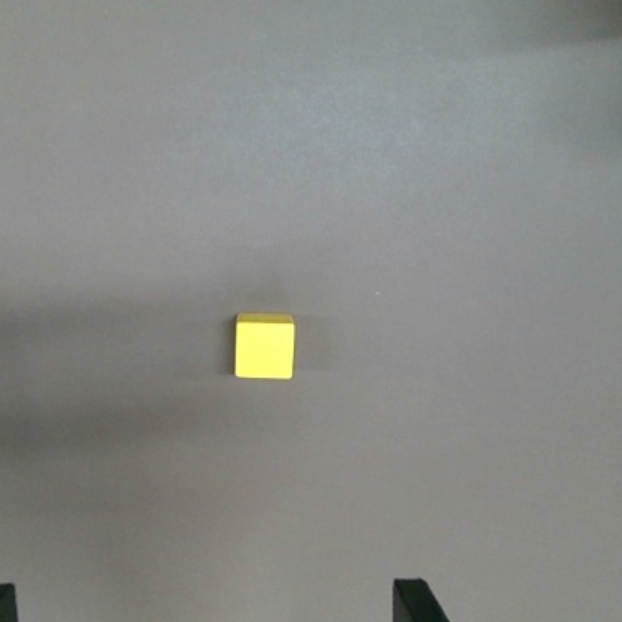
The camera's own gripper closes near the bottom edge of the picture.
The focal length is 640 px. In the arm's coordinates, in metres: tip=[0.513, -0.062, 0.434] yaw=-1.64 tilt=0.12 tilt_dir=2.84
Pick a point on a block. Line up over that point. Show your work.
Block: at (264, 347)
Going straight down, the gripper lands at: (243, 325)
Error right in the image ≈ 0.018 m
Error up in the image ≈ -0.019 m
Image right, in the arm's axes = (cos(yaw), sin(yaw)) = (cos(-1.64), sin(-1.64)) = (-0.069, -0.998)
Image up, in the arm's axes = (-sin(yaw), cos(yaw)) = (0.998, -0.069)
Move = error right * image right + error up * image up = 0.018 * (-0.069, -0.998) + (-0.019) * (0.998, -0.069) = (-0.020, -0.017) m
Target = tip + move = (0.513, -0.062) + (-0.020, -0.017) = (0.493, -0.079) m
Length of the move = sqrt((-0.020)^2 + (-0.017)^2) = 0.026 m
Lined up before moving (within 0.02 m)? 0.026 >= 0.02, so no
